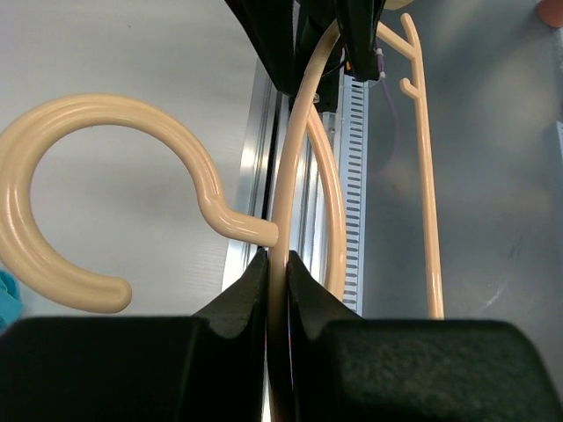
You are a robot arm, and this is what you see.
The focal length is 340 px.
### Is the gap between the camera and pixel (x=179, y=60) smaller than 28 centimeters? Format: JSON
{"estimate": false}

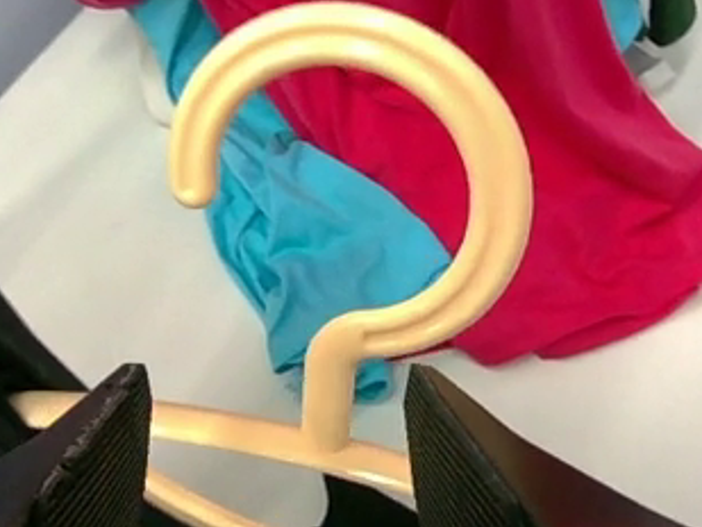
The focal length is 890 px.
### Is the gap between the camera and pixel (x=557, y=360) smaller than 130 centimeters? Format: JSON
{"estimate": true}

